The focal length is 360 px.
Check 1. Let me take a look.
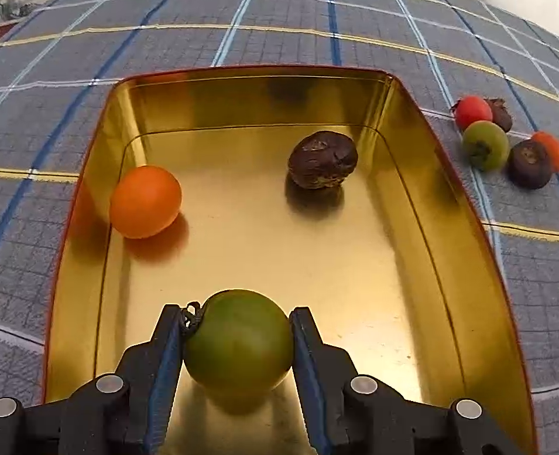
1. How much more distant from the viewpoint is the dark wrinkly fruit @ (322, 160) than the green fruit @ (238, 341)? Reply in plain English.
Around 82 millimetres, I think.
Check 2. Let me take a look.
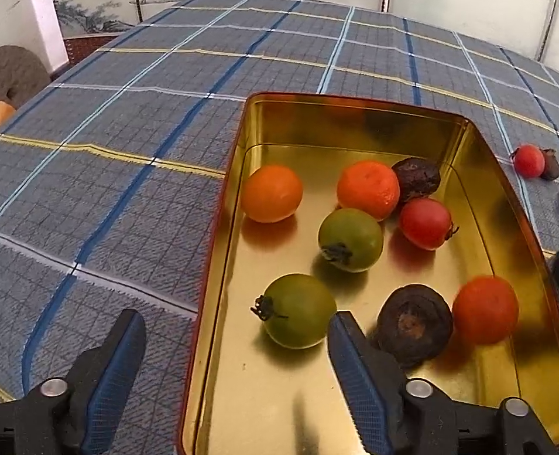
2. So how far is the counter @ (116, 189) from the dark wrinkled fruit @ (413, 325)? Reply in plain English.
Around 216 millimetres, point to point.
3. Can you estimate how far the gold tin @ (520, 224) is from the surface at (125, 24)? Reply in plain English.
I'd say 1569 millimetres.
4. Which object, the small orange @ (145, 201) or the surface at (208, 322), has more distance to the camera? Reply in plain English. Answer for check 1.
The small orange @ (145, 201) is the farther one.
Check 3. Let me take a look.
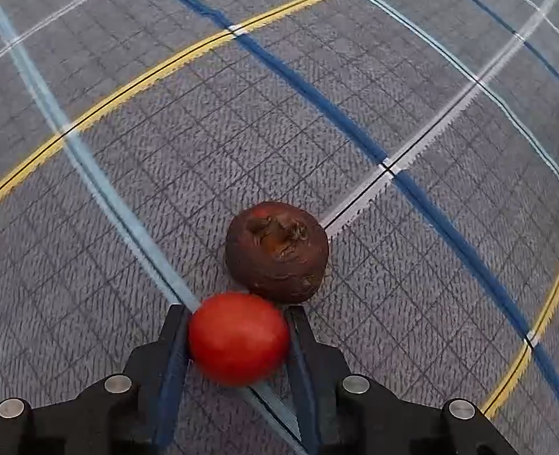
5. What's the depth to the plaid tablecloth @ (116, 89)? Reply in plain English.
Approximately 155 millimetres.
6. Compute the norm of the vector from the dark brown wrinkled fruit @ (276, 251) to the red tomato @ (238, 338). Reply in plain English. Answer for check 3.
~31 millimetres
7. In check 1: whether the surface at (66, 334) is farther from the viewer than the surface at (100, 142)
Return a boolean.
false
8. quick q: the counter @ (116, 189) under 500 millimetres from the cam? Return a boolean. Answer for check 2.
true
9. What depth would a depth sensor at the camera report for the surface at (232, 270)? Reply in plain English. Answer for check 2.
Estimated at 203 millimetres.
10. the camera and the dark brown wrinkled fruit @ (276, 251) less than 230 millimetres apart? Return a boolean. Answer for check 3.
true
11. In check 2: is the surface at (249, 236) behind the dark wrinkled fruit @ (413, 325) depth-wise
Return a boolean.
true
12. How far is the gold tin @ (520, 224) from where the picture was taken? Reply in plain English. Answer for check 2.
Maybe 182 millimetres.
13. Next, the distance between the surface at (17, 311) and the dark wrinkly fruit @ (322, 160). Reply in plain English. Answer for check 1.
Looks like 183 millimetres.
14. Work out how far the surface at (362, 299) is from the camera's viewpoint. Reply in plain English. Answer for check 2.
That's 196 millimetres.
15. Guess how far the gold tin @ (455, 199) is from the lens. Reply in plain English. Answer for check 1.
The camera is 161 millimetres from the gold tin @ (455, 199).
